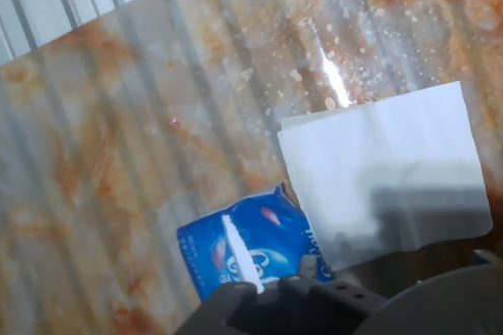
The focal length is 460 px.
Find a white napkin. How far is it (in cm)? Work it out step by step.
Position in the image: (384, 166)
Edges: (298, 197), (476, 155)
Size in pixels = √((476 - 298)² + (197 - 155)²) = 183 px
Real size ≈ 15.9 cm
Distance from the camera = focal length · real size / size in pixels = 460 · 15.9 / 183 = 40.0 cm
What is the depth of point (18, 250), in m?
0.442
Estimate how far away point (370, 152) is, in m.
0.404
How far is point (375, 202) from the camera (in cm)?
40.5
